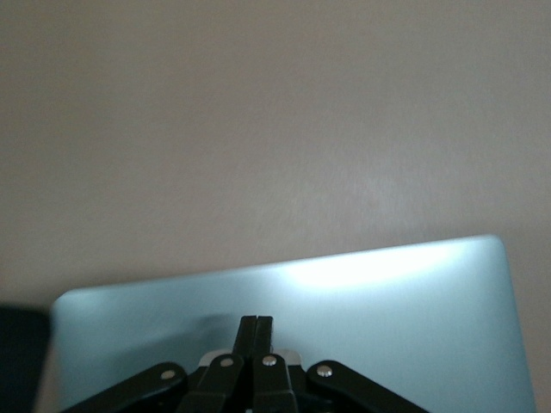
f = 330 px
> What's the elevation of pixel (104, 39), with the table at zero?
Around 0.0 inches
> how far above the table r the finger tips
Around 2.4 inches
